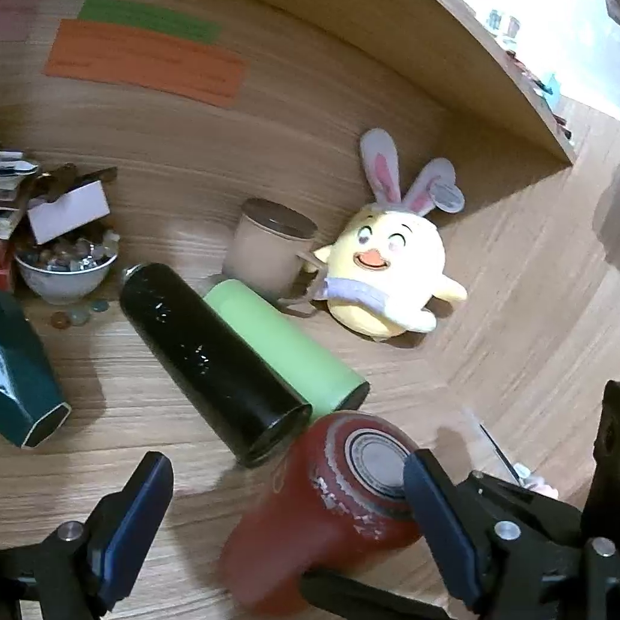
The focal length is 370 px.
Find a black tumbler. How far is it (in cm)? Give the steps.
Location: (217, 357)
Edges: (176, 382), (236, 334)
Apparent size = √((236 - 176)² + (382 - 334)²) = 77 px
Physical size ≈ 5.8 cm
Distance = focal length × physical size / apparent size = 370 × 5.8 / 77 = 27.9 cm
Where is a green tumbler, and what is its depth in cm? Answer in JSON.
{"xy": [282, 345], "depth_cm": 30.4}
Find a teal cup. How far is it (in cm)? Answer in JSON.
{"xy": [1, 368], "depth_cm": 16.7}
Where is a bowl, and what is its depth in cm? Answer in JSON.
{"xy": [68, 267], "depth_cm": 27.4}
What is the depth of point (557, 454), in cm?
35.7
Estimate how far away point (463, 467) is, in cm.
36.1
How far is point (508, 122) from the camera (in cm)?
31.7
